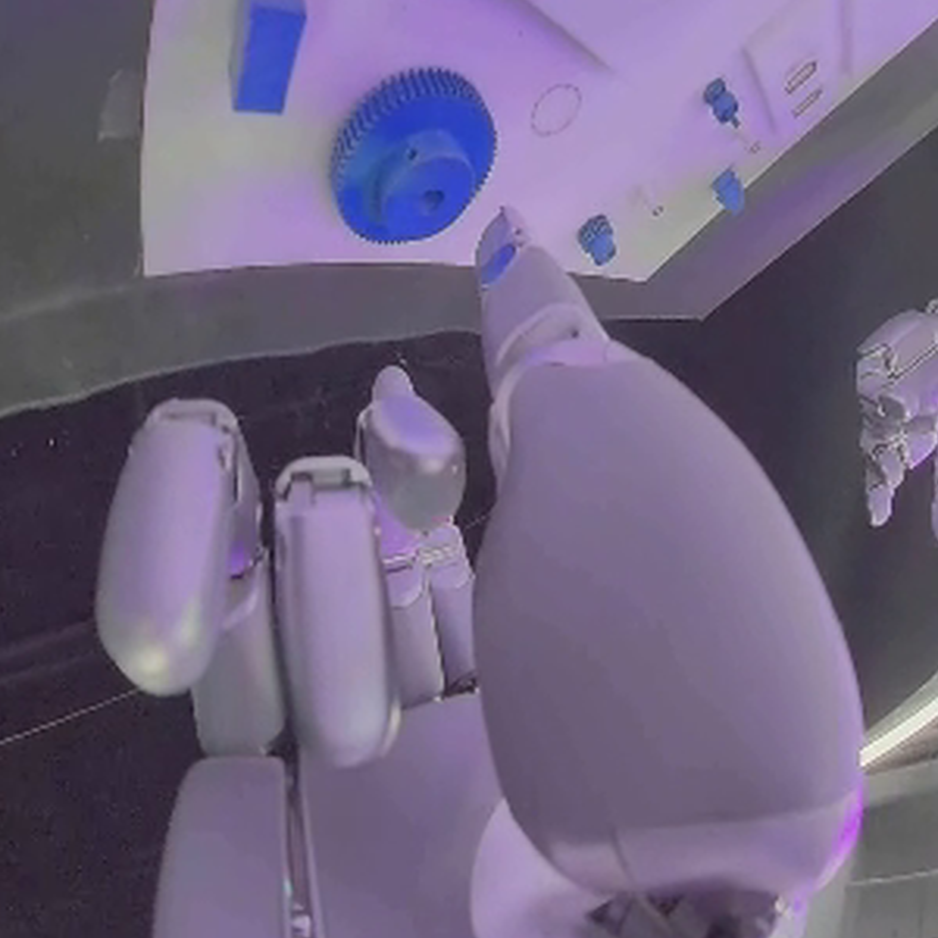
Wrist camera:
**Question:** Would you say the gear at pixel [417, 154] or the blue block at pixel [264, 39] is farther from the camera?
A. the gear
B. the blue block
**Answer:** A

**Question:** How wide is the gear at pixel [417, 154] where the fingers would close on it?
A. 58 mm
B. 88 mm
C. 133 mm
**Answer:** A

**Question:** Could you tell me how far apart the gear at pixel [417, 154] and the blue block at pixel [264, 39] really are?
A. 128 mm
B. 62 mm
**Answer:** B

